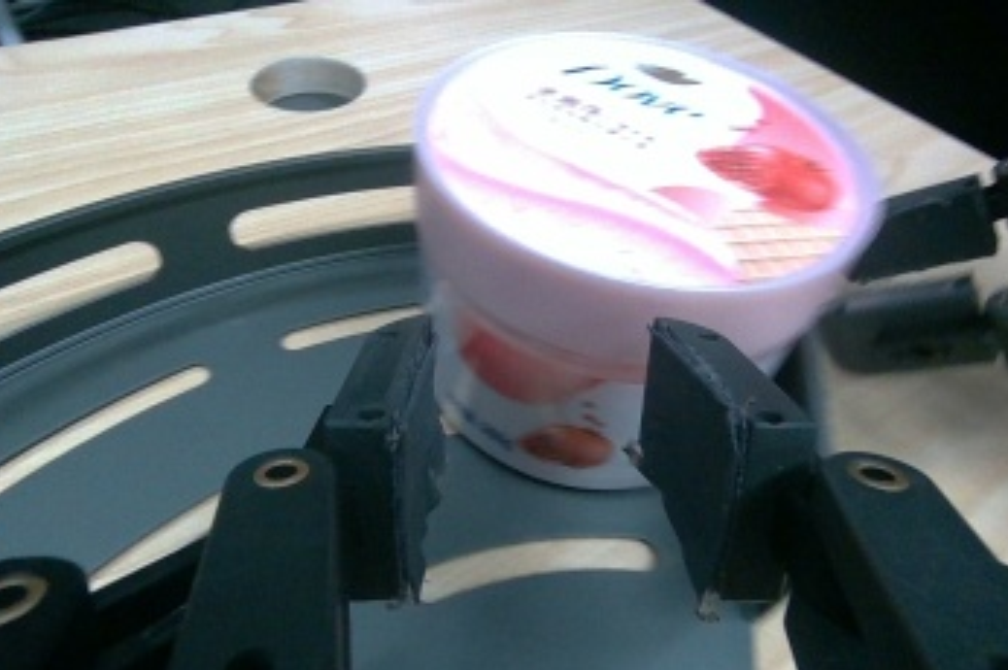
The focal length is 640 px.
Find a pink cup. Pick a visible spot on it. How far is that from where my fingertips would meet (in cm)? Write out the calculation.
Where the fingertips would meet: at (537, 392), depth ≈ 11.4 cm
Pink cup: at (639, 219), depth ≈ 11.4 cm
Ahead = object depth - fingertip depth = 11.4 - 11.4 = 0.0 cm
Right of the fingertips ≈ 1.8 cm
Down from the fingertips ≈ -3.1 cm
Distance = sqrt(ahead^2 + right^2 + down^2) = sqrt(0.0^2 + 1.8^2 + (-3.1)^2) = 3.6 cm
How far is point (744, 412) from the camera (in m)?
0.073
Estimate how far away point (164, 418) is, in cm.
16.2
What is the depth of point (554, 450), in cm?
14.3
